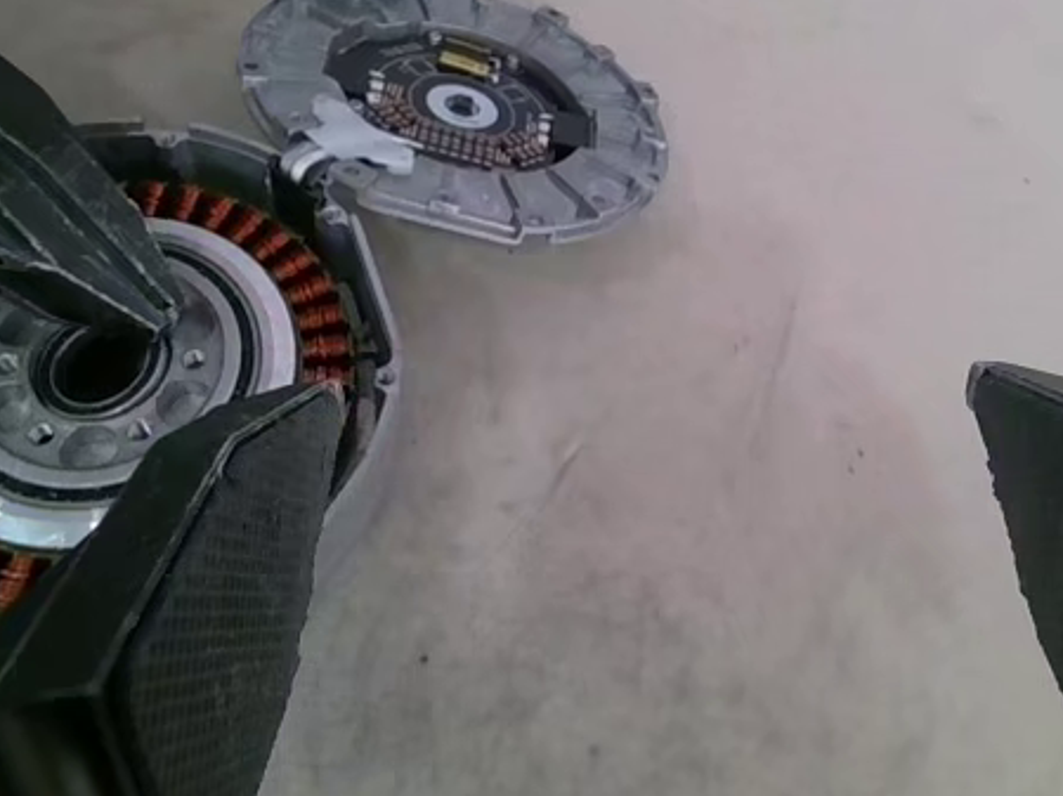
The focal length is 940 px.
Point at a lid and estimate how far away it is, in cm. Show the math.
Position in the image: (454, 107)
Opposite edges: (244, 43), (664, 172)
Apparent span = √((664 − 244)² + (172 − 43)²) = 439 px
Physical span ≈ 7.3 cm
Depth = focal length × physical span ÷ apparent span = 940 × 7.3 ÷ 439 = 15.6 cm
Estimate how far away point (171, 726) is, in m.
0.061
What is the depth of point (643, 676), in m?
0.133
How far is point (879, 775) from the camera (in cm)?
13.0
